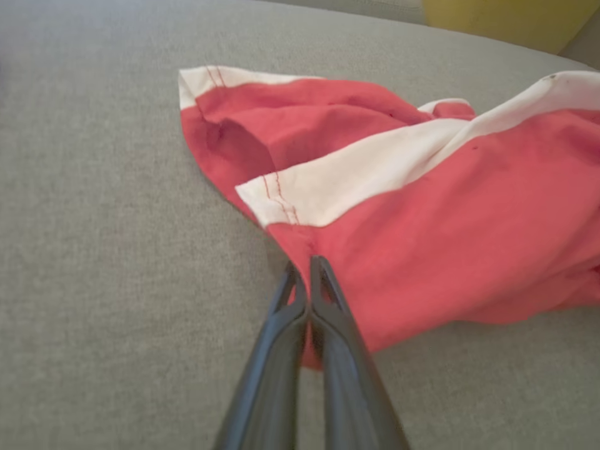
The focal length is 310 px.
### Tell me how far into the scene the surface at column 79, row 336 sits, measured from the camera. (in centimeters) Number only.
10.6

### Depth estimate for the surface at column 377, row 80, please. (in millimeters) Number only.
235

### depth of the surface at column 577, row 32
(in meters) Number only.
0.605

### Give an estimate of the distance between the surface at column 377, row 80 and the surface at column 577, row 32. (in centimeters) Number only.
70.3

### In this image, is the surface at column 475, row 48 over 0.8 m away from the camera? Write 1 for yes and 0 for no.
0

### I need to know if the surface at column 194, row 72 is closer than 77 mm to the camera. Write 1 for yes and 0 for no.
0

